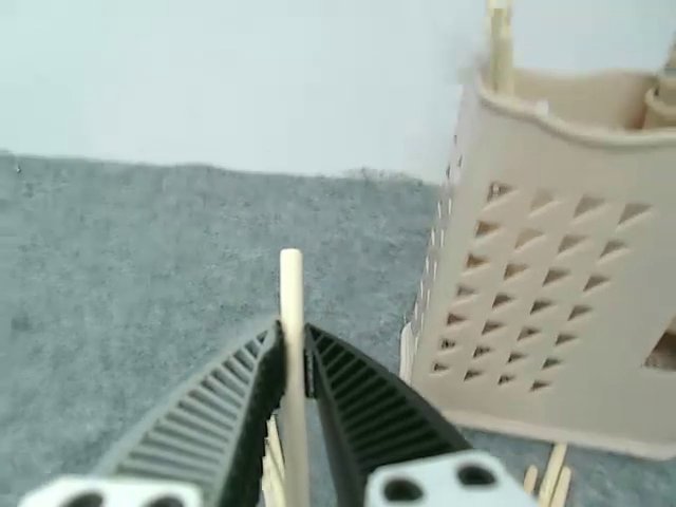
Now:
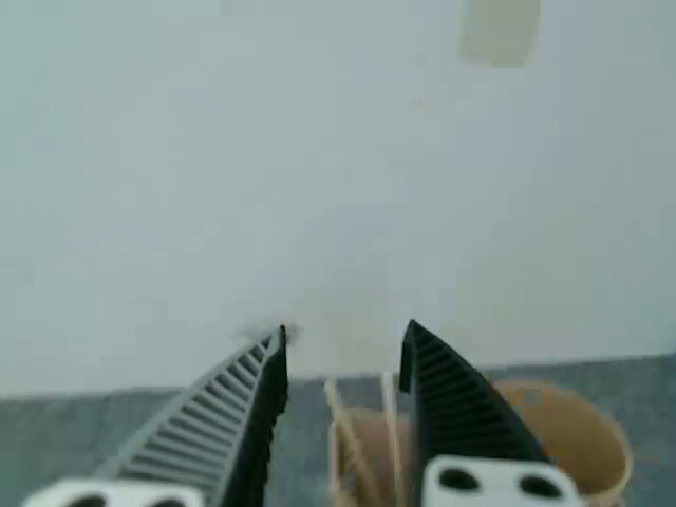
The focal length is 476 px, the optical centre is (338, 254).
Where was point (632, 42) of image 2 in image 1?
out of view
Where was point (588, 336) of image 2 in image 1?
out of view
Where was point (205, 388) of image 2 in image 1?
on the gripper
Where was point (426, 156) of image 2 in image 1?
out of view
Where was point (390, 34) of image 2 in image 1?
out of view
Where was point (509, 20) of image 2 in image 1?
out of view
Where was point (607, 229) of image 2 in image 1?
out of view
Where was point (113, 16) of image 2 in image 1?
out of view
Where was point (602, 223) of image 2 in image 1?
out of view
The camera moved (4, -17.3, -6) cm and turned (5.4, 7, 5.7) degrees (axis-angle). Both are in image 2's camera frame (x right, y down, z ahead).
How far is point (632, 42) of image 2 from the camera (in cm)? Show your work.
Same point in image 1: out of view, so can't triangulate
Depth ≈ 33.6 cm
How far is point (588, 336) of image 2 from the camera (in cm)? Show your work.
Same point in image 1: out of view, so can't triangulate
Depth ≈ 53.6 cm
